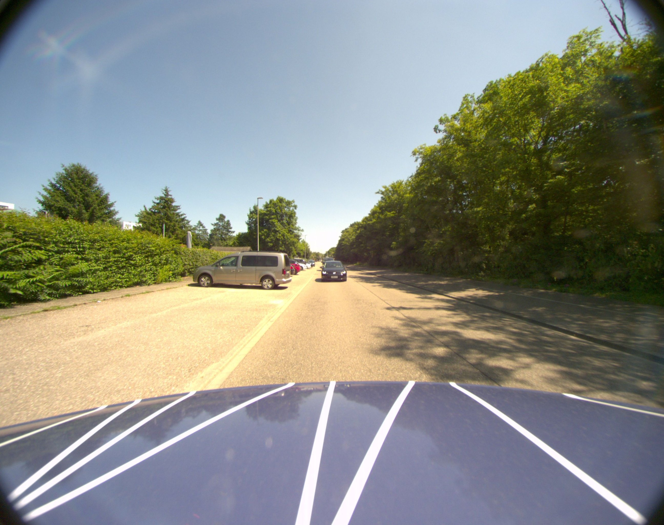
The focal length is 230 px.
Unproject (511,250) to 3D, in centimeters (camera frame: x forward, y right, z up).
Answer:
(1531, 1171, 93)

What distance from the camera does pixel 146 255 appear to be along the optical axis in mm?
10742

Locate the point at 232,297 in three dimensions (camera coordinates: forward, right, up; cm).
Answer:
(954, -411, -133)

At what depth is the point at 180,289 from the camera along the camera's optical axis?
36.0ft

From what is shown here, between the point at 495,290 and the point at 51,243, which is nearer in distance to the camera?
the point at 51,243

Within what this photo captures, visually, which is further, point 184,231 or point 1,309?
point 184,231

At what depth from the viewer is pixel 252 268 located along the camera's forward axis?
11285 millimetres

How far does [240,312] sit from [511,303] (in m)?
9.33

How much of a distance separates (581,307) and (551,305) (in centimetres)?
72

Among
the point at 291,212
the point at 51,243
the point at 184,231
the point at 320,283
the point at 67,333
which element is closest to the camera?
the point at 67,333

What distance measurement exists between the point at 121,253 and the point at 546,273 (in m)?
20.6

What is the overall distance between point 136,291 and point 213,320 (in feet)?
20.9

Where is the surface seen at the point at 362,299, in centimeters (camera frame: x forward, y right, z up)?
(927, 115, -137)

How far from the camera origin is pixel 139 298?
8.53m

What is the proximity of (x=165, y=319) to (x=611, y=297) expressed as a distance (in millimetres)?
14170

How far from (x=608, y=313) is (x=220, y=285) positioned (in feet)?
46.1

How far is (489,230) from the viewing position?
16.0 m

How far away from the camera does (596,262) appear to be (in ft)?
30.4

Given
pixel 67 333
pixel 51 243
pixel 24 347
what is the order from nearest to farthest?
pixel 24 347, pixel 67 333, pixel 51 243

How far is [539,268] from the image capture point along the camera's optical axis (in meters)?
12.4

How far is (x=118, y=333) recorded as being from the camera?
495cm

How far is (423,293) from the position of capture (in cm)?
1173

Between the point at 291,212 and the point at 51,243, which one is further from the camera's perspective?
the point at 291,212
